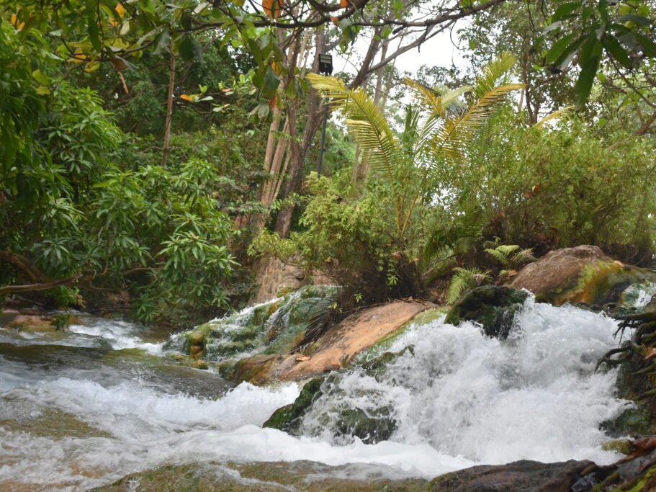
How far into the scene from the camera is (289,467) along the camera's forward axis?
4.41 metres

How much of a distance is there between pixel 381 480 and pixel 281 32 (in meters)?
13.3

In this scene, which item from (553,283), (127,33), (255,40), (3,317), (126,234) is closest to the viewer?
(255,40)

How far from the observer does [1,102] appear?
13.6 ft

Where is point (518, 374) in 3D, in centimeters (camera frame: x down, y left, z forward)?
(118, -174, 607)

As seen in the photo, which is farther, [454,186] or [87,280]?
[454,186]

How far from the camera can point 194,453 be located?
4.76 meters

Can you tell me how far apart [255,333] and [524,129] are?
220 inches

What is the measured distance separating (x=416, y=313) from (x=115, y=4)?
19.9 ft

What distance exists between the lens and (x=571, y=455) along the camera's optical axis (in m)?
4.66

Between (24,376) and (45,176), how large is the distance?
9.13ft

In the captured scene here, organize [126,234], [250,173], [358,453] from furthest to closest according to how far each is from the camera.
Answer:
[250,173] → [126,234] → [358,453]

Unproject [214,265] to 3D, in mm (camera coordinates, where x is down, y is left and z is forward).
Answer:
(211, 1225, 7215)

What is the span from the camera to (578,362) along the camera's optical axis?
586 cm

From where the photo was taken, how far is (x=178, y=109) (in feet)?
61.4

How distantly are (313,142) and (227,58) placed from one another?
393 cm

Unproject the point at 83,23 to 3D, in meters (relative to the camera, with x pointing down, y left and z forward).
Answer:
(-0.97, 1.06, 2.89)

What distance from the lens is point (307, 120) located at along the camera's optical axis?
53.9 ft

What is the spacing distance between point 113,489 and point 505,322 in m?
4.27

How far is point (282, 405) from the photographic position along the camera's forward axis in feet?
23.1

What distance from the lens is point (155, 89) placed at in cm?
1825

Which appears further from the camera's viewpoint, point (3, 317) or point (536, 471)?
point (3, 317)

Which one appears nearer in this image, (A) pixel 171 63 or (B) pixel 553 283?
(B) pixel 553 283
